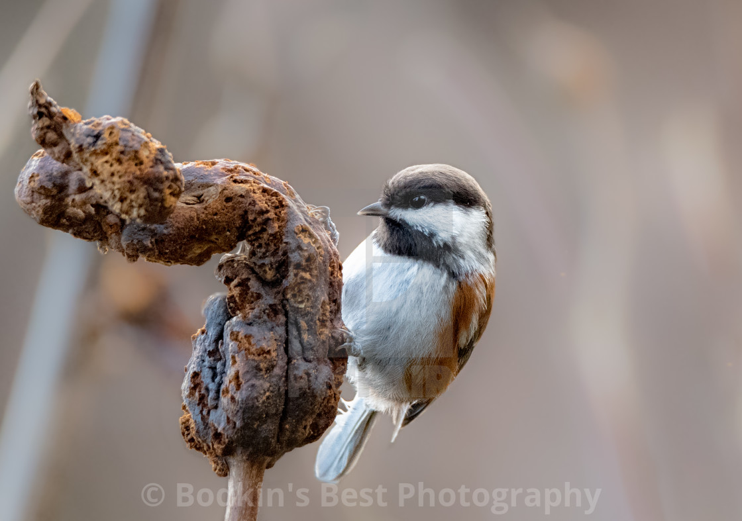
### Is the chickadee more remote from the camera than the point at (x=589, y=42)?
Nope.

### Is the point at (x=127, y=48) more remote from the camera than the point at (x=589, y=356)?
Nope.

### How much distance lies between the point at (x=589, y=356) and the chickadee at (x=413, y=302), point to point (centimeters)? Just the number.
11.3

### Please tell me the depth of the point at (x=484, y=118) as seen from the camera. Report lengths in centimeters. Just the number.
26.1

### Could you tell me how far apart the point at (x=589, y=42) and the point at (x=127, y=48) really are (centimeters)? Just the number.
17.0

